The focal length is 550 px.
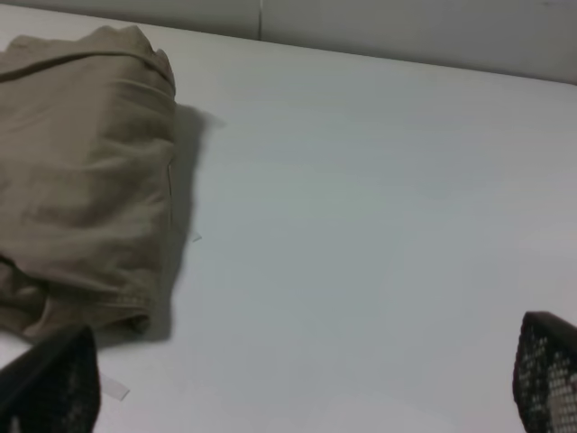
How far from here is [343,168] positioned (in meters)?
0.53

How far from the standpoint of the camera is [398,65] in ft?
2.15

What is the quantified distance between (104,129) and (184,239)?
104mm

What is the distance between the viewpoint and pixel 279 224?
469 millimetres

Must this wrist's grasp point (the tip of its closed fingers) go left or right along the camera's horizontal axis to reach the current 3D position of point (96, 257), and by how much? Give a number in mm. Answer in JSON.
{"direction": "left", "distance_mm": 126}

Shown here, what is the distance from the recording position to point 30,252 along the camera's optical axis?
13.42 inches

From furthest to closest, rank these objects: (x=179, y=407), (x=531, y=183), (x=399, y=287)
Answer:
(x=531, y=183) > (x=399, y=287) > (x=179, y=407)

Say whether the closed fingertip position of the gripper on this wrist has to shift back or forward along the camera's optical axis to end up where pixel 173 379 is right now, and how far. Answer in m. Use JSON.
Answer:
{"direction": "forward", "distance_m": 0.248}

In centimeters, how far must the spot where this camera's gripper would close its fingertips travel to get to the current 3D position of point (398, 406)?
28.0

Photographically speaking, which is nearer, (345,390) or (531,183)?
(345,390)

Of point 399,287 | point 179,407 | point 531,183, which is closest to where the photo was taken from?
point 179,407

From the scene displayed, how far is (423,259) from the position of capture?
0.46 meters

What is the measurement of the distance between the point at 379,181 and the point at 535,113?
0.23 m

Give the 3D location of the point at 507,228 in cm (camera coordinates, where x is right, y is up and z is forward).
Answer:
(19.4, -1.0, 49.5)

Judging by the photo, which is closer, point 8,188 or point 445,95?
point 8,188

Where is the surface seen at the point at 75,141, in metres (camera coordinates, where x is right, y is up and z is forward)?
(-0.159, 0.056, 0.409)

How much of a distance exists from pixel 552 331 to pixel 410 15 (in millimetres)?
584

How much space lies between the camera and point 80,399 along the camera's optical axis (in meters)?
0.12

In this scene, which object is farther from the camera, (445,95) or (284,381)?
(445,95)

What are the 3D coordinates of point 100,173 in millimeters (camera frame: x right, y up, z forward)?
(-135, 31, 391)

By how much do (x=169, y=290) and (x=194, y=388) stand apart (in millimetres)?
81

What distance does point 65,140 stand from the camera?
41.2 centimetres

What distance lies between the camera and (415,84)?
2.077 feet

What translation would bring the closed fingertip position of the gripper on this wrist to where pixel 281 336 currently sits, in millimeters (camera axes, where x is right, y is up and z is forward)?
(-9, -57, 278)

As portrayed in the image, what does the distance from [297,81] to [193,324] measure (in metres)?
0.32

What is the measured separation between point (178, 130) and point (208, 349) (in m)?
0.24

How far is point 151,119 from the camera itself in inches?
18.01
